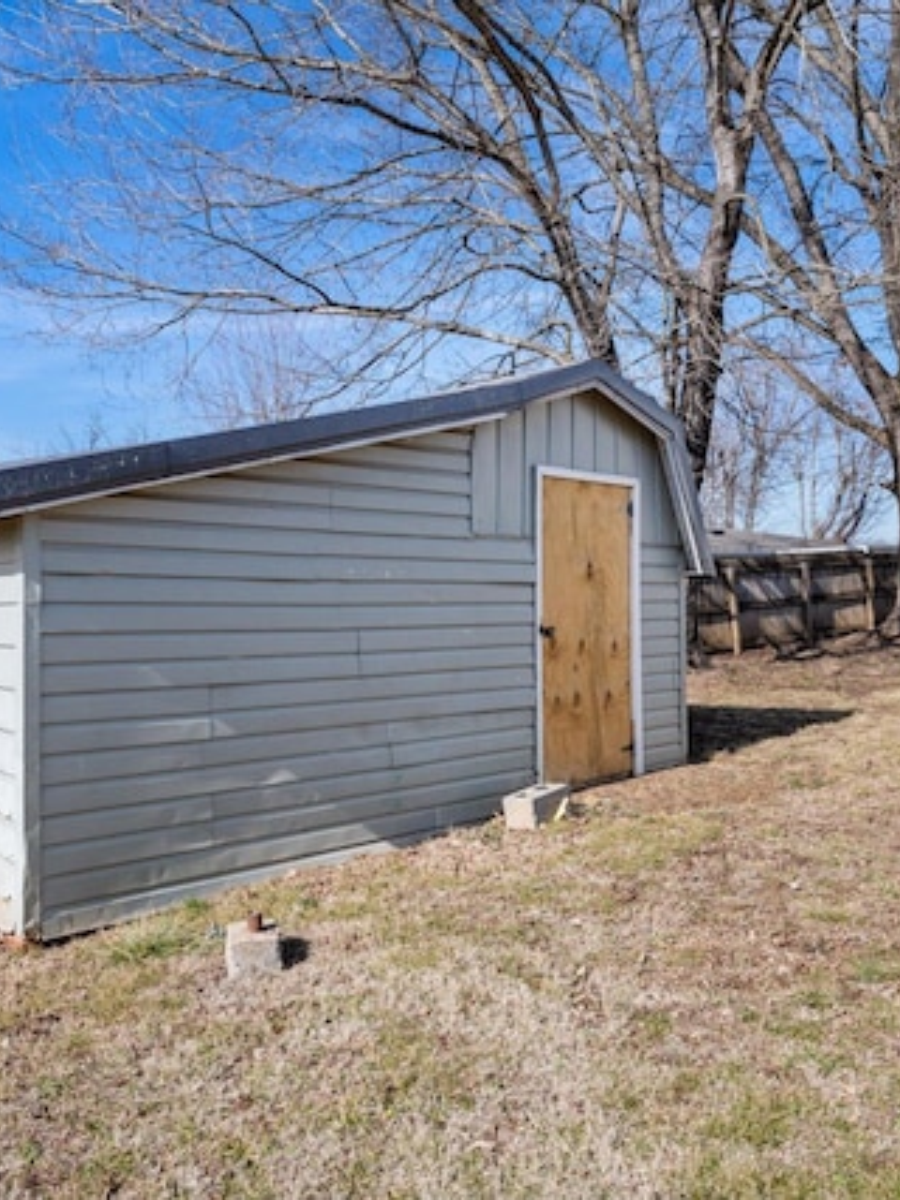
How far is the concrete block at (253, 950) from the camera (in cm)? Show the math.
Opposite edges: (223, 950), (283, 950)
Actual span ≈ 22.1 cm
Apparent span = 283 - 223 = 60 px
Focal length ≈ 960 px
Depth = focal length × actual span / apparent span = 960 × 22.1 / 60 = 353.6 cm
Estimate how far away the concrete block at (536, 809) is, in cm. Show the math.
Opposite edges: (502, 818), (570, 795)
Actual span ≈ 40.6 cm
Apparent span = √((570 - 502)² + (818 - 795)²) = 72 px
Depth = focal length × actual span / apparent span = 960 × 40.6 / 72 = 541.3 cm
